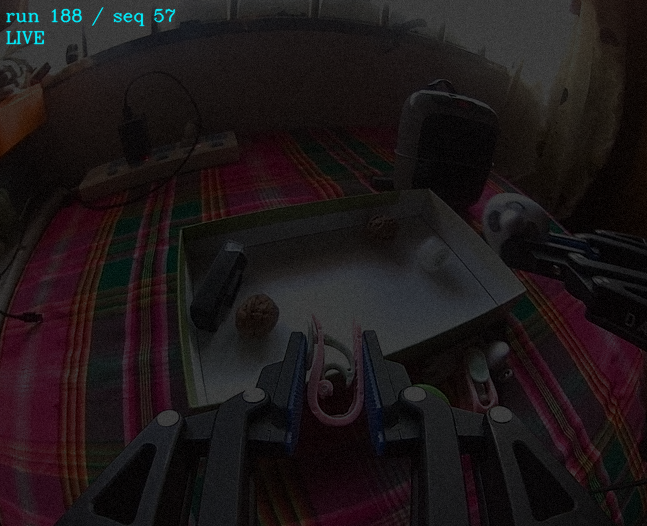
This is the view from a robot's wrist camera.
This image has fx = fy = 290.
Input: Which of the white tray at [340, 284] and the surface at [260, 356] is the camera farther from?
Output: The white tray at [340, 284].
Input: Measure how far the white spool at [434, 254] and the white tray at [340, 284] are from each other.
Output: 8.1 cm.
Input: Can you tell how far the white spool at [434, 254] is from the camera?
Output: 22.1 cm.
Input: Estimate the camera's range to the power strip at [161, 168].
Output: 33.5 cm.
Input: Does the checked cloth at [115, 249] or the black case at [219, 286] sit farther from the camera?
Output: The checked cloth.
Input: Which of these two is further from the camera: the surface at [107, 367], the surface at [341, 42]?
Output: The surface at [341, 42].
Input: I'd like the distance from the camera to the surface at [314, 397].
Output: 9.7 cm.
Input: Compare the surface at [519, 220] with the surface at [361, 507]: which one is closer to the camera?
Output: The surface at [361, 507].
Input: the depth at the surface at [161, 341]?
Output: 17.6 cm.
